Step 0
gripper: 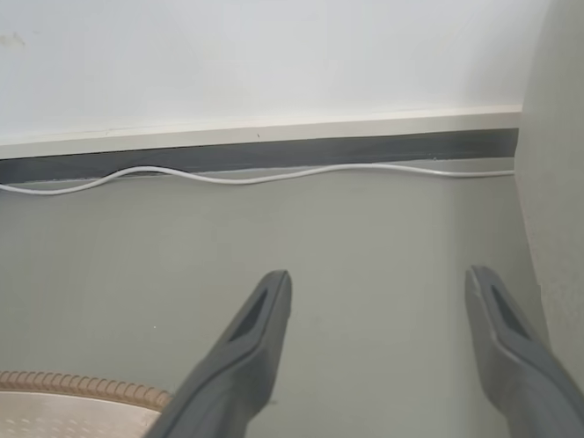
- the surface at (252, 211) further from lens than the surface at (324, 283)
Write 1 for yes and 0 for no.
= 1
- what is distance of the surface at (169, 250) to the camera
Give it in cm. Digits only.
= 61.3
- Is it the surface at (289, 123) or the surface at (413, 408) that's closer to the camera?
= surface at (413, 408)
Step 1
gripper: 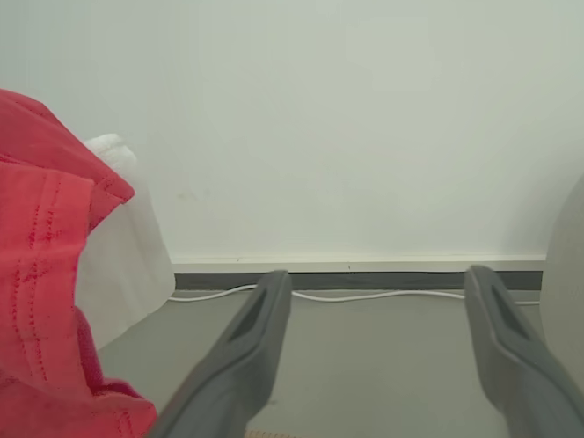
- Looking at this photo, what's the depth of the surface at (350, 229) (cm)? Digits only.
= 75.9
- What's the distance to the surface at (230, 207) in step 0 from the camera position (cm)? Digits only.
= 64.5
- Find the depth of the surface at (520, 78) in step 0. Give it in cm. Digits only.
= 50.1
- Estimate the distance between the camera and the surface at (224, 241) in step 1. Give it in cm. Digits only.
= 85.8
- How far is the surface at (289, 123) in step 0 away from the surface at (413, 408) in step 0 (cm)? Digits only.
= 40.6
